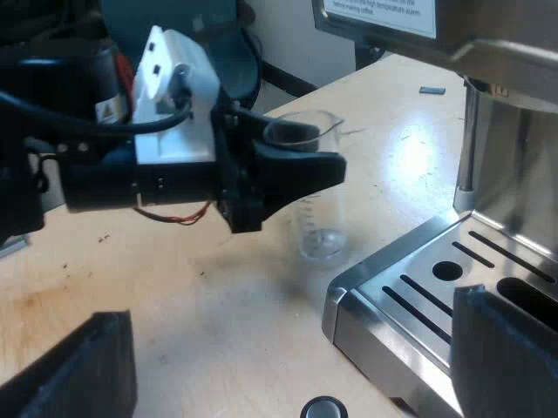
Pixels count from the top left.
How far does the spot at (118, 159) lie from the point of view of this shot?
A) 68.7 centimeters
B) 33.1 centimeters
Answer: B) 33.1 centimeters
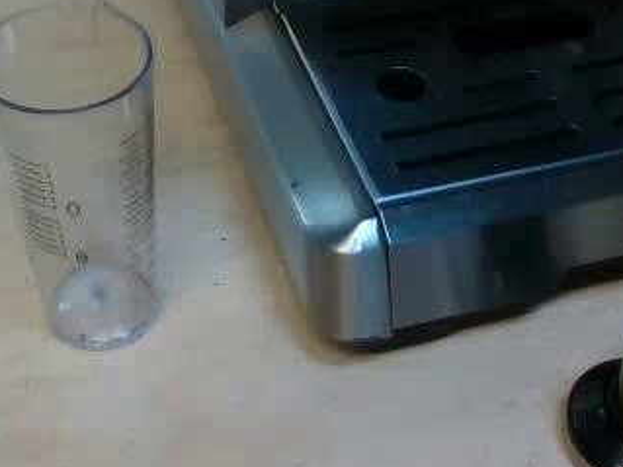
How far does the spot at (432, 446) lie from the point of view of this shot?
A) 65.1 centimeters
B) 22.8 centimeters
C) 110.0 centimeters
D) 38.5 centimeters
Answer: D) 38.5 centimeters
